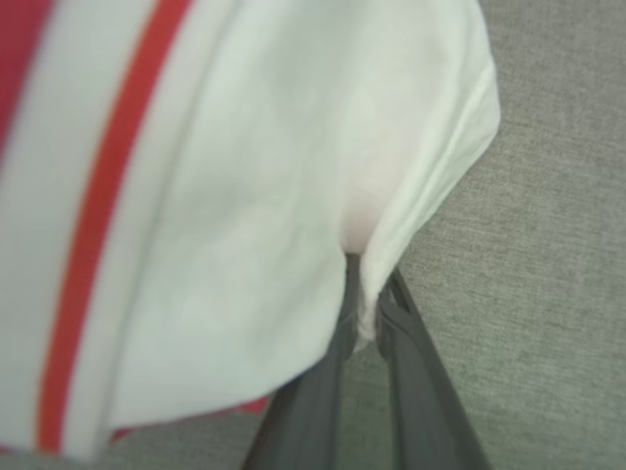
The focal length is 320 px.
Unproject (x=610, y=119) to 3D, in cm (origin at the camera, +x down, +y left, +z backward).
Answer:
(-3.7, -9.4, -8.8)

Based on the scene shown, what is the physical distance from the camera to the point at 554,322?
0.085 meters

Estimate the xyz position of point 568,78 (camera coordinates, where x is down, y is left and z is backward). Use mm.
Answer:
(-50, -81, -90)

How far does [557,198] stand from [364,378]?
0.079 meters

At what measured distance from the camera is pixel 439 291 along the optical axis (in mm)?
88

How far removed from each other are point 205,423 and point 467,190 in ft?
0.334

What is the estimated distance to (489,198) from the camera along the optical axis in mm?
89

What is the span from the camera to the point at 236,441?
0.096 metres

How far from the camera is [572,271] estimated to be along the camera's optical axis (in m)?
0.086

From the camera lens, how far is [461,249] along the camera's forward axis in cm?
8.9

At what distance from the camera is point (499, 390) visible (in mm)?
85

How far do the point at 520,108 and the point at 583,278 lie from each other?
0.055 m

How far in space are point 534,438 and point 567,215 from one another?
0.067m

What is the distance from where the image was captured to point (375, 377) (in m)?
0.092

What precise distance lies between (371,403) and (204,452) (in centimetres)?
5.0

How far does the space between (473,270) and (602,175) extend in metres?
0.052

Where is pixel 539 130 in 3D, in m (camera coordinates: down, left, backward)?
(-0.032, -0.069, -0.090)

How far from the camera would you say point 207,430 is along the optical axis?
0.096m
